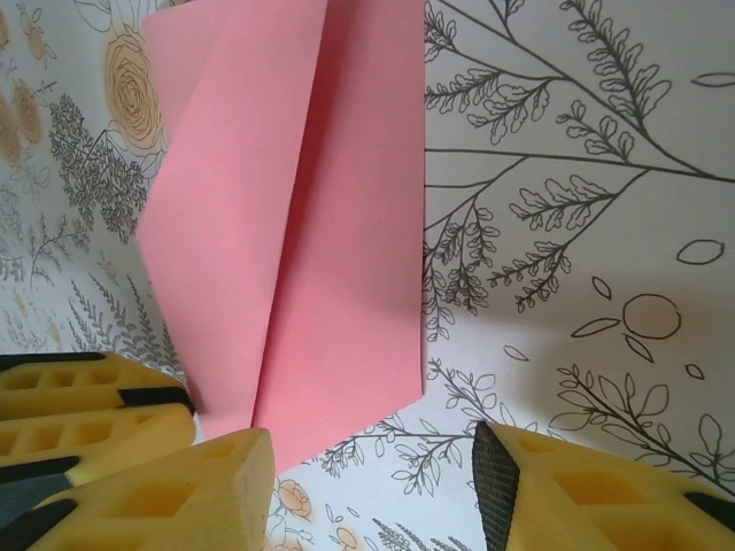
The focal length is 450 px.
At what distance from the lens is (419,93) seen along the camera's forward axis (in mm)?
94

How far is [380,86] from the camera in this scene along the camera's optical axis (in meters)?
0.099

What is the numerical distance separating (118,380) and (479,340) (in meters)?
0.128

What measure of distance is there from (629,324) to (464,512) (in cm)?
7.1

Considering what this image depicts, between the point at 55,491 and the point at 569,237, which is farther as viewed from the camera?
the point at 55,491

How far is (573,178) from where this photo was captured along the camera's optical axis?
8.1 centimetres

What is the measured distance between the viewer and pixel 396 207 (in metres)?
0.106

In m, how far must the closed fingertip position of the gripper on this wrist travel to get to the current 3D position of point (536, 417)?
0.037

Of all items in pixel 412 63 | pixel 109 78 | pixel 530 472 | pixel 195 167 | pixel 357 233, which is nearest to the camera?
pixel 530 472

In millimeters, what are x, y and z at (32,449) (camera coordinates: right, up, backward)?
(-97, -50, -127)

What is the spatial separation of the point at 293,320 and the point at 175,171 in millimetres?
63

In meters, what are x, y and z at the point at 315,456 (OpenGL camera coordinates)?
(-0.019, -0.063, -0.155)

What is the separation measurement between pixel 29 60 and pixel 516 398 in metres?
0.248

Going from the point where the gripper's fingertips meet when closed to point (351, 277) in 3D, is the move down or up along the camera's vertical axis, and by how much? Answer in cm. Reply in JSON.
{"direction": "up", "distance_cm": 3.5}

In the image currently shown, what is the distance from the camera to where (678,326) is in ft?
0.256

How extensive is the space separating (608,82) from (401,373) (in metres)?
0.080

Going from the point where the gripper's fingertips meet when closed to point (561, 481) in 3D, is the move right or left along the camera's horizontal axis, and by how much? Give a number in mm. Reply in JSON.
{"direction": "right", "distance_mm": 29}

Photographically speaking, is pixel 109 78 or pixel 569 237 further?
pixel 109 78

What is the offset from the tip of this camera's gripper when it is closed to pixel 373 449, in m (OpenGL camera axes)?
(0.000, -0.017, -0.043)

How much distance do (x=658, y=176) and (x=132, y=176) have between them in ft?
0.580

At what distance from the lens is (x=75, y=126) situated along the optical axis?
0.194 metres

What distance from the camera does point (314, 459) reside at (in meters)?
0.157

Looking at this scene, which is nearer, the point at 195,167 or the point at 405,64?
the point at 405,64

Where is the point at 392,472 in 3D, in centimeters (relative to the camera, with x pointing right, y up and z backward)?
(0.6, -5.9, -13.4)

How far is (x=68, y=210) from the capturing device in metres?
0.225

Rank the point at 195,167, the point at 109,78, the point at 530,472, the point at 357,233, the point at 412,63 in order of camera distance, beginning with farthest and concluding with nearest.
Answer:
the point at 109,78 > the point at 195,167 > the point at 357,233 > the point at 412,63 > the point at 530,472

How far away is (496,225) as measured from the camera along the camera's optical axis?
93 millimetres
